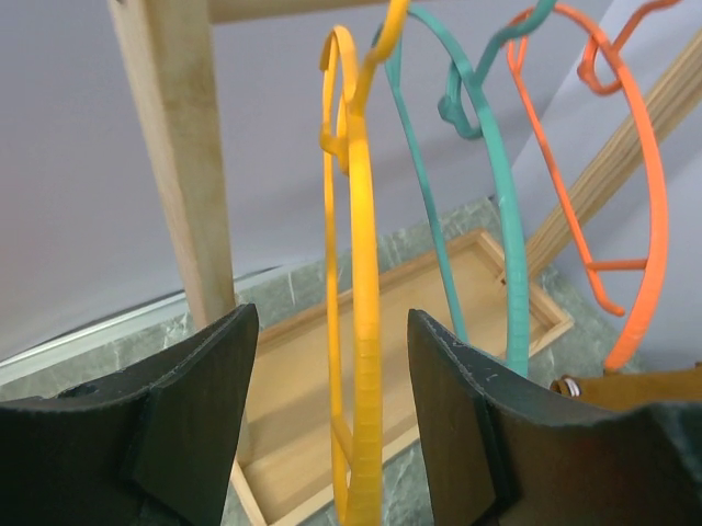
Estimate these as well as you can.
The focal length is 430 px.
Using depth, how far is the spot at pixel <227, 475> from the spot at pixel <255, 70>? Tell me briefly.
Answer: About 0.440 m, straight-line.
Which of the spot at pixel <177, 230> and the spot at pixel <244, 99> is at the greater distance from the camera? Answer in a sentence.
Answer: The more distant is the spot at pixel <244, 99>.
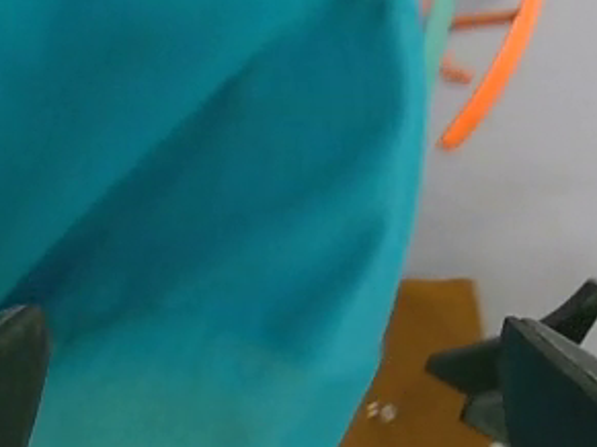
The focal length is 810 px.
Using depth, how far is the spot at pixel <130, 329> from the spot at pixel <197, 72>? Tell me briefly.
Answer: About 0.107 m, straight-line.
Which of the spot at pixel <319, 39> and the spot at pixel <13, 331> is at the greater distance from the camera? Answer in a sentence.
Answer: The more distant is the spot at pixel <319, 39>.
